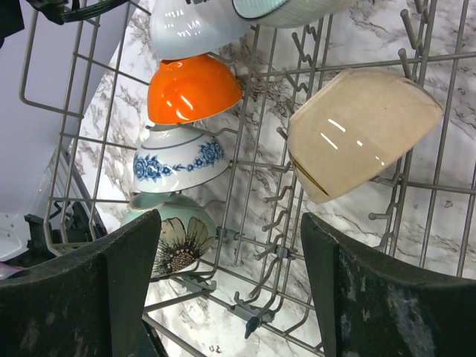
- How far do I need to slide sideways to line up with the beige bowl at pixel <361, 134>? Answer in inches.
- 3.2 inches right.
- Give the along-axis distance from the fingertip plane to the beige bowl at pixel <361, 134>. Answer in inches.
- 2.3 inches.
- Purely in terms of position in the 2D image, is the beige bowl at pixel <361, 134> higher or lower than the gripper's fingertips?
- Higher.
